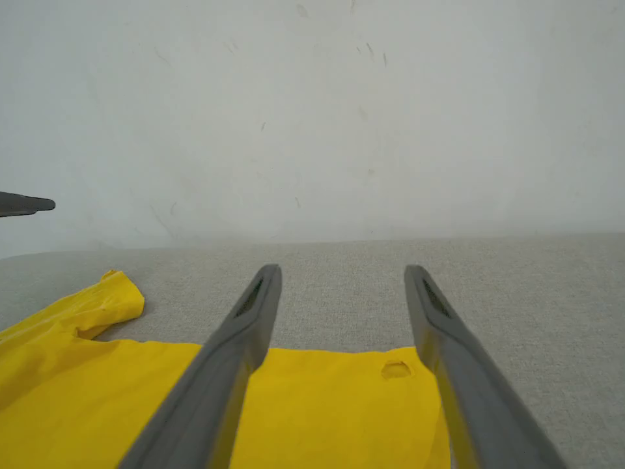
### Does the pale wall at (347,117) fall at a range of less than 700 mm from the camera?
yep

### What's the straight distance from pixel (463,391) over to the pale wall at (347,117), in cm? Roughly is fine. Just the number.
44

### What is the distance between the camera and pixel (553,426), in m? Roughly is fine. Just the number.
0.18

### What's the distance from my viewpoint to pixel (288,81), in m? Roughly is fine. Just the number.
0.44

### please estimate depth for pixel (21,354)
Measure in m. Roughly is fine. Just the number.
0.27

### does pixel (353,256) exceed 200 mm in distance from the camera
yep

